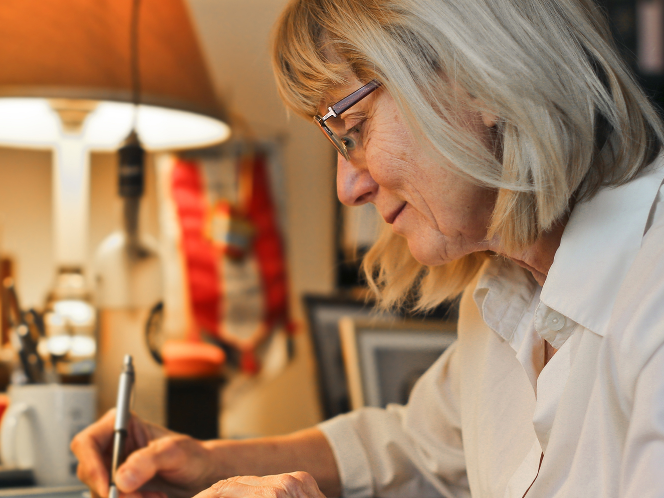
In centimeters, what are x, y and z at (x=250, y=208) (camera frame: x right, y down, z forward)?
(-16, -8, 183)

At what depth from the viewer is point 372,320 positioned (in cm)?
158

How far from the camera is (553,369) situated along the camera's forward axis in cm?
81

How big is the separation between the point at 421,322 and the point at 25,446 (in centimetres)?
74

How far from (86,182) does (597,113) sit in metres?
0.95

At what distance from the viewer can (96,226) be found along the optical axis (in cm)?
175

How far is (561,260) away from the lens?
83cm

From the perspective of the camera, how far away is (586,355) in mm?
778

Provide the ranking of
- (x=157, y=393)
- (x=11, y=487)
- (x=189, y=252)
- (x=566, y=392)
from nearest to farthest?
(x=566, y=392) → (x=11, y=487) → (x=157, y=393) → (x=189, y=252)

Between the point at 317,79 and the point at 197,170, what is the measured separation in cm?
92

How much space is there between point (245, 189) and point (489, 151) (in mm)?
1026

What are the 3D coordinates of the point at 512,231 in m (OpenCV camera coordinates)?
(0.17, -0.02, 0.86)

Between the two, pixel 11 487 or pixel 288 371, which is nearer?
pixel 11 487

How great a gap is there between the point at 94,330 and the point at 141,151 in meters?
0.27

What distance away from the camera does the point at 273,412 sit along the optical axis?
69.8 inches

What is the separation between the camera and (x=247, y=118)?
1.87 meters

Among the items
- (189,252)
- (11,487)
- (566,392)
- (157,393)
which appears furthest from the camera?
(189,252)

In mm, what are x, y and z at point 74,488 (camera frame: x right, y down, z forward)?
(-309, 288, 1108)

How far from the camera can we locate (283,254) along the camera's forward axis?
6.07ft

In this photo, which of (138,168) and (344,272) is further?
(344,272)

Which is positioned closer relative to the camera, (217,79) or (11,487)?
(11,487)

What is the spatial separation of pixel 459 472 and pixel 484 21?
532 mm

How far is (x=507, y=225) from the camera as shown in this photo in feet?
2.81
